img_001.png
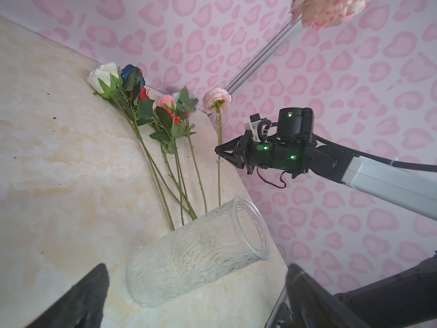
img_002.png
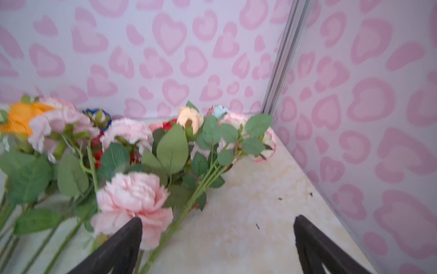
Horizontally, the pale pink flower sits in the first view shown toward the right.
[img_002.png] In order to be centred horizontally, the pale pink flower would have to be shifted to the right.
